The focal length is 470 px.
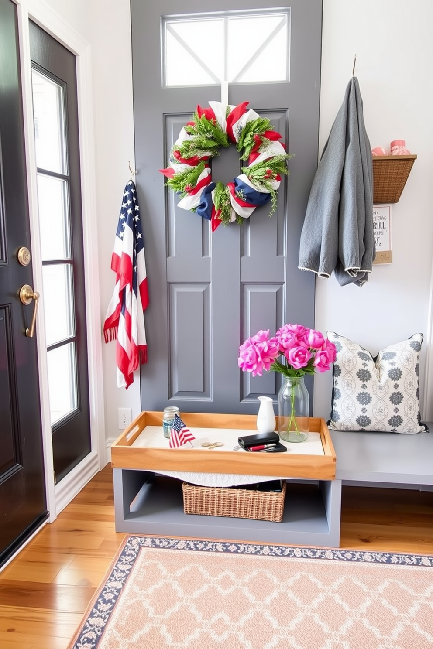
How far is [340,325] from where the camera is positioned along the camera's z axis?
2.31 meters

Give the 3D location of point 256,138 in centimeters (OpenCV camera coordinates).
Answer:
(18, -83, 207)

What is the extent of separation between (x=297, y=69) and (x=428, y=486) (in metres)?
1.95

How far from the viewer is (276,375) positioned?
7.73ft

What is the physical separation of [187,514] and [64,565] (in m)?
0.51

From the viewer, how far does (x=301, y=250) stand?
2102 mm

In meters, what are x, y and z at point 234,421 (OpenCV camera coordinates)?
(0.09, 0.47, 2.27)

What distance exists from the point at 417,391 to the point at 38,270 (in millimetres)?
1755

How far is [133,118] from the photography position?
2309 mm

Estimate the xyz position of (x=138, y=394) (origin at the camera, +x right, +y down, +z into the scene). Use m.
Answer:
(-0.42, 0.38, 2.51)

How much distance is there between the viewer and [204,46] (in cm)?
228

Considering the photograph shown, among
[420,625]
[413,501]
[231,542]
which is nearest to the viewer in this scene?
[420,625]

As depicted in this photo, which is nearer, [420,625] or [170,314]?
[420,625]

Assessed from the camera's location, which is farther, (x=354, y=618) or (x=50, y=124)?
(x=50, y=124)

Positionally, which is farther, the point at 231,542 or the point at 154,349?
the point at 154,349

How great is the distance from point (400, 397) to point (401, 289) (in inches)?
20.2

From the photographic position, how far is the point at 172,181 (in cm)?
214

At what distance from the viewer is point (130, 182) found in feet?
7.50

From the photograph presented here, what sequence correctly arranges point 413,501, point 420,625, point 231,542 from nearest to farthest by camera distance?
point 420,625 → point 231,542 → point 413,501

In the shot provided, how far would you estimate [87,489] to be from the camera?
2.32 m

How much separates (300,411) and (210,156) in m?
1.25

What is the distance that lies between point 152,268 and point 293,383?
36.3 inches

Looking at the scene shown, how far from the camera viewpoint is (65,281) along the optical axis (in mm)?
2227
